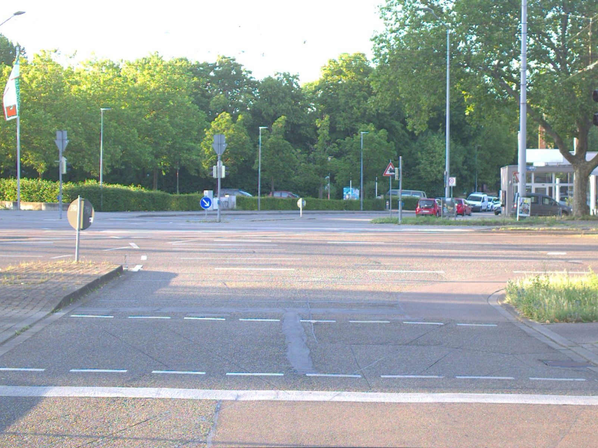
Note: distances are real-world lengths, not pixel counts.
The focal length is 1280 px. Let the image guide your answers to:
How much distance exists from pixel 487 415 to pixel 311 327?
6.12m

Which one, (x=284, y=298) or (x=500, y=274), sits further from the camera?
(x=500, y=274)

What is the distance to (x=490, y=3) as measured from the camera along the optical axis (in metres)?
63.4

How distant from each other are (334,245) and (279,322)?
17232 millimetres

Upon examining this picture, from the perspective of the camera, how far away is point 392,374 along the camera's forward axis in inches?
468

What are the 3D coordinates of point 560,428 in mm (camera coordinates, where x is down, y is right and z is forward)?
(1434, 1847, 9032)

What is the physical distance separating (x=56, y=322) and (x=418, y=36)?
55.9 meters

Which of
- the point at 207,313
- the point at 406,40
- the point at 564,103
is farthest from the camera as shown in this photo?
the point at 406,40

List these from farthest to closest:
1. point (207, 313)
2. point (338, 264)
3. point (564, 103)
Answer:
point (564, 103) > point (338, 264) > point (207, 313)

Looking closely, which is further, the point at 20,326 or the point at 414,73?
the point at 414,73

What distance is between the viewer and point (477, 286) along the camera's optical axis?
22441 mm

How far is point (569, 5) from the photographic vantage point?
6733 centimetres

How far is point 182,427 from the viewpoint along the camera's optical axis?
346 inches

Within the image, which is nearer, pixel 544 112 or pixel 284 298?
pixel 284 298

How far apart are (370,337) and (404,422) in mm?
5322

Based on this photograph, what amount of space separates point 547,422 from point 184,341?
5413 mm

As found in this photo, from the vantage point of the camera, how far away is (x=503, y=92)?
74.2 m

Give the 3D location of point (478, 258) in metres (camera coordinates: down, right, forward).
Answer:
(0.77, 4.10, 29.14)

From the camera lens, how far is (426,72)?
7362 cm

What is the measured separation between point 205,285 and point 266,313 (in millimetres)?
4549

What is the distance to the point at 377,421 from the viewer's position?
9207 millimetres

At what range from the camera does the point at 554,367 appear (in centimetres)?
1255

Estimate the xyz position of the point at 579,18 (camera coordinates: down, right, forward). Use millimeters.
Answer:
(-10734, 14682, 66982)
